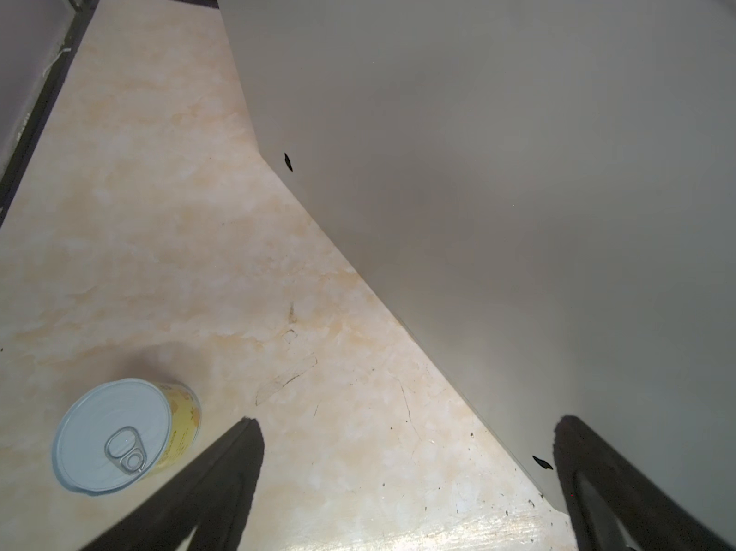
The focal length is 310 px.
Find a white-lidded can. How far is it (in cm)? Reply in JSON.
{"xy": [128, 429], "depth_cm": 23.6}
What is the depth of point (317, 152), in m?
0.267
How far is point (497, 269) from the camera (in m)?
0.173
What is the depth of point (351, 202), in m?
0.272
